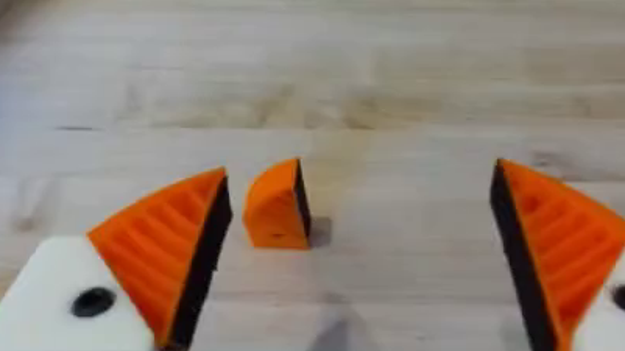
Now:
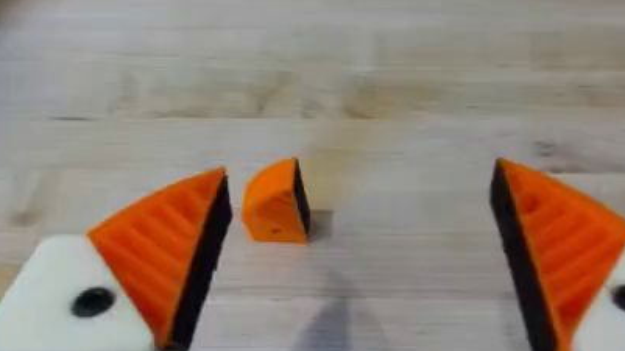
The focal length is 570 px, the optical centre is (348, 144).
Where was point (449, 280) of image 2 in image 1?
[449, 285]
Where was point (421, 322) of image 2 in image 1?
[421, 327]
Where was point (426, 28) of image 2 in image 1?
[425, 44]
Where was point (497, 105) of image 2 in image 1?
[495, 117]
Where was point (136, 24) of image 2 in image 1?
[143, 39]
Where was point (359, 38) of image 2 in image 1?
[360, 53]
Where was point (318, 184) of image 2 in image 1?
[319, 192]
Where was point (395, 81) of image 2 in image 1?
[395, 94]
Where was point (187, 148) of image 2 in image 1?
[191, 158]
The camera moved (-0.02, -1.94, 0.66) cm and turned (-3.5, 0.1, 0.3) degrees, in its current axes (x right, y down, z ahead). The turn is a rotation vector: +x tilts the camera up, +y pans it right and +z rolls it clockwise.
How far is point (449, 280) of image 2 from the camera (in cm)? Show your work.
Match in image 1: (449, 285)
Lens distortion: small
Without the rotation = (449, 285) rotated by (3.5, -0.1, -0.3) degrees = (447, 248)
Shift in y = 248 - 280 = -32 px
Pixels from centre = 248 - 144 = 104 px
Depth = (focal length * move down - pixels from centre * move ahead) / shift = (570 * (-1.94) - 104 * 0.66) / (-32) = (-1105.8 - 68.64) / (-32) = -1174.44 / (-32) = 36.7 cm
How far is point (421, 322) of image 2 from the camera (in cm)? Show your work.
Match in image 1: (421, 327)
Lens distortion: small
Without the rotation = (421, 327) rotated by (3.5, -0.1, -0.3) degrees = (420, 289)
Shift in y = 289 - 322 = -33 px
Pixels from centre = 289 - 144 = 145 px
Depth = (focal length * move down - pixels from centre * move ahead) / shift = (570 * (-1.94) - 145 * 0.66) / (-33) = (-1105.8 - 95.7) / (-33) = -1201.5 / (-33) = 36.4 cm
